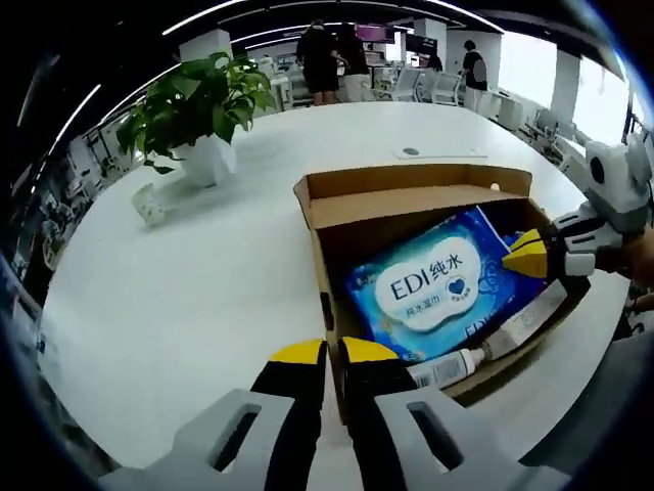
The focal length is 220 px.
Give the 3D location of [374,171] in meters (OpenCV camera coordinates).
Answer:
(0.061, -0.113, 0.318)

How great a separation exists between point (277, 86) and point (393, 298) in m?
3.156

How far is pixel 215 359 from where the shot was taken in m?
0.195

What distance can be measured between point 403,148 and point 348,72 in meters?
2.430

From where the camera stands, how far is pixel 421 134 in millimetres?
543

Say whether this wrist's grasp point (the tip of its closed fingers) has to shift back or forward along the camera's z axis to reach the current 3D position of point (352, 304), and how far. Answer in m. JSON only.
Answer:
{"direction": "forward", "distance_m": 0.080}

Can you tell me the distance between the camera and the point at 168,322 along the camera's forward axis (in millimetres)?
224

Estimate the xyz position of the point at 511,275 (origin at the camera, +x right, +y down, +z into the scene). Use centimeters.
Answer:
(16.3, 2.9, 14.9)

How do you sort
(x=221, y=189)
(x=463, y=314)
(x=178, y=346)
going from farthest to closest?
(x=221, y=189) → (x=178, y=346) → (x=463, y=314)

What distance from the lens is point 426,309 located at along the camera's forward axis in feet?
0.579

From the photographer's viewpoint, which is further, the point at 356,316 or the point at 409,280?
the point at 356,316

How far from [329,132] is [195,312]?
0.565m

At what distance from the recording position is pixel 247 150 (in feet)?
1.813

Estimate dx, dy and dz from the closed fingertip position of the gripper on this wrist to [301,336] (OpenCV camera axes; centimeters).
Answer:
(-3.3, 4.6, 8.9)

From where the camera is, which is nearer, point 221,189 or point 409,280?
point 409,280

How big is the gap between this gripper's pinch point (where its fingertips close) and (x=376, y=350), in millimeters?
41

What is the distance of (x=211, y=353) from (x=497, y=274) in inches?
12.37

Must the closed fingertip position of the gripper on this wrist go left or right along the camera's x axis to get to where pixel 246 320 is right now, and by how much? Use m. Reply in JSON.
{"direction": "left", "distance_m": 0.101}

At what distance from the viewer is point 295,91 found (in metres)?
2.408

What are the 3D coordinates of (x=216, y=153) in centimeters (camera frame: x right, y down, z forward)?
(-25.7, -19.5, 38.8)

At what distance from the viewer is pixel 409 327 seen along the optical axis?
174 mm

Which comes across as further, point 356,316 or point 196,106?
point 196,106

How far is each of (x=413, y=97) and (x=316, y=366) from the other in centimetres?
293.8

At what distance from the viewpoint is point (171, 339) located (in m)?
0.208

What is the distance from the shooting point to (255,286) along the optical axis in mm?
258

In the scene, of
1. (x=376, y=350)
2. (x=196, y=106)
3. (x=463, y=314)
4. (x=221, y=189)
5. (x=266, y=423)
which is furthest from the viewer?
(x=221, y=189)

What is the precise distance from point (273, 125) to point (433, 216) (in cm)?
73.2
